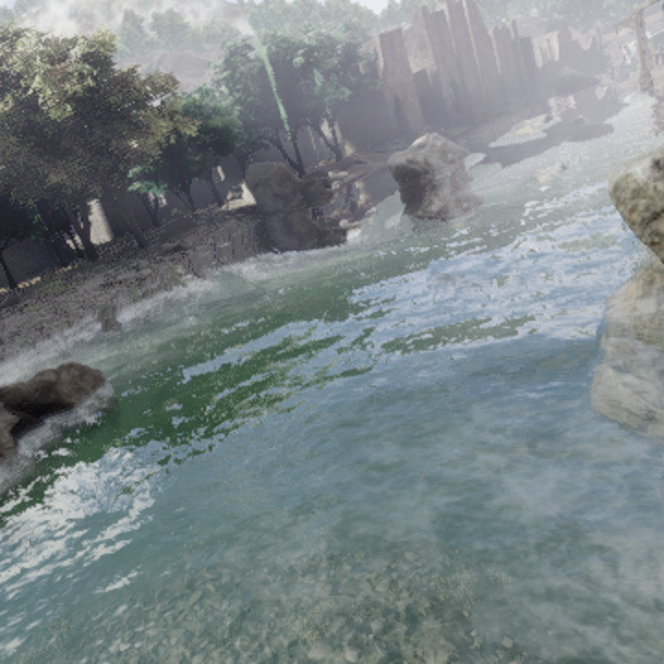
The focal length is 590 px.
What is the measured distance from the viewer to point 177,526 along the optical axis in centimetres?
846

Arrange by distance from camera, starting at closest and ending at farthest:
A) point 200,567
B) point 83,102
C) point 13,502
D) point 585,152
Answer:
1. point 200,567
2. point 13,502
3. point 83,102
4. point 585,152

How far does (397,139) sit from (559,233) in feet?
141

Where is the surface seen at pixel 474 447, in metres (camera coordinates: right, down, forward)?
(2.04, 1.71, 9.15)

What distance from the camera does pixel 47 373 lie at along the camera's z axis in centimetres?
1089

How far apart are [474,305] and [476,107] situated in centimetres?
6443

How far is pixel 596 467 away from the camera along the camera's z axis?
8480mm

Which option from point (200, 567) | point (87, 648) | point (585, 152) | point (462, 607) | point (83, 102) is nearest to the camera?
point (462, 607)

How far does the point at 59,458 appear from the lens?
36.4 ft

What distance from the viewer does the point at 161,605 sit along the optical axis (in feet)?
22.4

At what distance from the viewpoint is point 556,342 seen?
39.2 feet

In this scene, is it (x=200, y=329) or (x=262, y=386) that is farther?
(x=200, y=329)

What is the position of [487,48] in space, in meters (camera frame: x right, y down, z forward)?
(18.13, -34.08, 74.12)

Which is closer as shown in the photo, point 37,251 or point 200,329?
point 200,329

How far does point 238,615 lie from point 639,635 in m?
3.95

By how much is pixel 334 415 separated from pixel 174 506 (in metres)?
3.43

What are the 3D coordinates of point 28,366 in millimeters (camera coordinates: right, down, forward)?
(-9569, 1075, 17401)

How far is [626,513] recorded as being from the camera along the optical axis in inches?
297

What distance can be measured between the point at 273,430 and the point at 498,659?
626 centimetres

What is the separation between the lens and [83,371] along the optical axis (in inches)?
463

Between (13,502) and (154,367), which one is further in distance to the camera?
(154,367)

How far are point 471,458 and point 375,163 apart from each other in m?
46.9

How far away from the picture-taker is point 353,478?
879 centimetres
